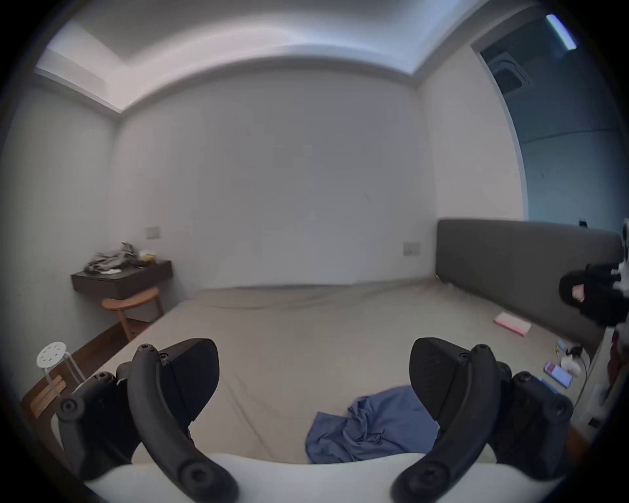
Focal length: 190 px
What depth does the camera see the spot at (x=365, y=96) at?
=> 118.8 cm.
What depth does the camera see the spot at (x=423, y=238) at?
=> 140.4 cm.
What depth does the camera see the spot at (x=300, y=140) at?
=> 121.5 cm.
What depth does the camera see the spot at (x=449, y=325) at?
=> 69.0 cm.
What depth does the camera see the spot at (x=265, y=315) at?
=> 93.1 cm.
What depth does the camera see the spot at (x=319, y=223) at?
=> 131.8 cm.
